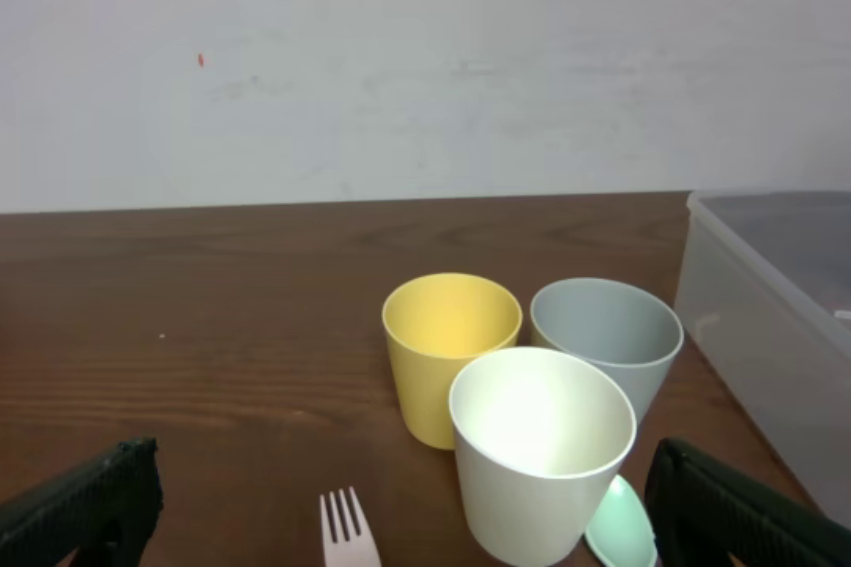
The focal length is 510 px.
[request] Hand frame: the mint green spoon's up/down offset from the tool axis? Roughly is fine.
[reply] down: 0.14m
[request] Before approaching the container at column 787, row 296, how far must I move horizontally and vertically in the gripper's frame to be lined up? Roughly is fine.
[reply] right: 0.20m; down: 0.04m
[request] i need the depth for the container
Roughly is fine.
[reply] 0.25m
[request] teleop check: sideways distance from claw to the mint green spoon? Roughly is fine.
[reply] right: 0.11m
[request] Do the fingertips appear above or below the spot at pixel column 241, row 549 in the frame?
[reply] above
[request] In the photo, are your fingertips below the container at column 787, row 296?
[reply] yes
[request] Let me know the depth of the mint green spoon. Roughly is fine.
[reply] 0.24m
